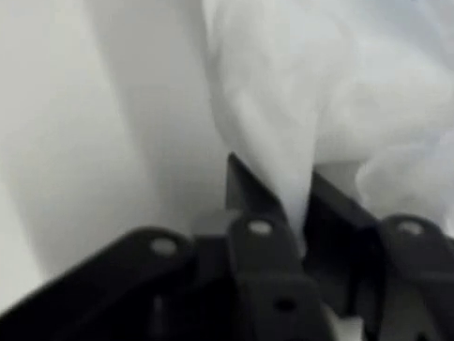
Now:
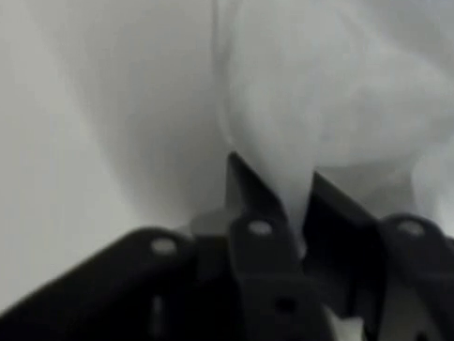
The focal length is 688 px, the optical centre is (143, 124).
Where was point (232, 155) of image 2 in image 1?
on the gripper
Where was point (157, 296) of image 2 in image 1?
on the gripper
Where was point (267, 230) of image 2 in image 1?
on the gripper
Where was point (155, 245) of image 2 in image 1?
on the gripper
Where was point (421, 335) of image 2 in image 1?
on the gripper
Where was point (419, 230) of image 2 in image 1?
on the gripper
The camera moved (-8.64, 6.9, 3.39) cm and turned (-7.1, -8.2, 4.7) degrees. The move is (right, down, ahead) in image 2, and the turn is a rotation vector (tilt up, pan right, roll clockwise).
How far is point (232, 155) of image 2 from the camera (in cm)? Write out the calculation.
In image 1: it moves with the camera, so can't triangulate
Estimated depth ≈ 16.6 cm
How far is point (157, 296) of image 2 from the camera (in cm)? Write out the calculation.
In image 1: it moves with the camera, so can't triangulate
Estimated depth ≈ 11.2 cm
